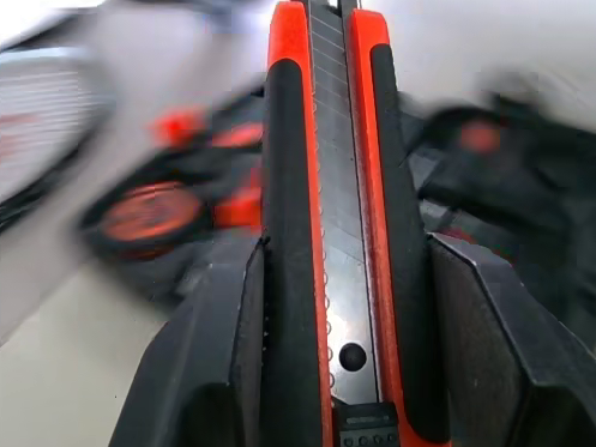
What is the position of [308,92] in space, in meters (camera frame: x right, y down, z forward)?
(0.003, -0.033, 0.119)

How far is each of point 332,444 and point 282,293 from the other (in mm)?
28

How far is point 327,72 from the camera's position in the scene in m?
0.128

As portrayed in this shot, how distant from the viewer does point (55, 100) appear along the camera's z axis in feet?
1.384

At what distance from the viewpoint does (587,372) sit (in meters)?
0.060

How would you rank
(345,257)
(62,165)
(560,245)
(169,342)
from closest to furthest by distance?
1. (169,342)
2. (345,257)
3. (560,245)
4. (62,165)

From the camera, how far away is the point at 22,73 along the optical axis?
0.463 metres

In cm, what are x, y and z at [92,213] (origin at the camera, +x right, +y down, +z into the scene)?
(-12.5, -0.6, 29.2)

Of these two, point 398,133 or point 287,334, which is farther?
point 398,133

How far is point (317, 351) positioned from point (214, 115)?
11.75 inches

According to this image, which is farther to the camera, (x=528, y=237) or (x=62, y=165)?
(x=62, y=165)

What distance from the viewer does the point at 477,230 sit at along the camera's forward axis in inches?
9.89

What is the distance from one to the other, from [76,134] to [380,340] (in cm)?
36.1

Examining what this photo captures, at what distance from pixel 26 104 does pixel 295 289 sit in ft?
1.383

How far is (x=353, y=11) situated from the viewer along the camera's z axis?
134mm

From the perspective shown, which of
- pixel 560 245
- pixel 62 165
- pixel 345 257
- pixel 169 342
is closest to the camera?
pixel 169 342

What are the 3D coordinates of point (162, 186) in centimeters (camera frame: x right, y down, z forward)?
(-8.6, -2.4, 30.5)

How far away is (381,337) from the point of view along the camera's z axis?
9.1 cm

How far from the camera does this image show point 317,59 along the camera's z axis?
130 mm

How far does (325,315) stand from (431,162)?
23.1 centimetres

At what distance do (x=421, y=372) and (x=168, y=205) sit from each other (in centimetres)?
22.9

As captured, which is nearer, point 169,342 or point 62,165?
point 169,342

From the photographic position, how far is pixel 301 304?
9.0cm
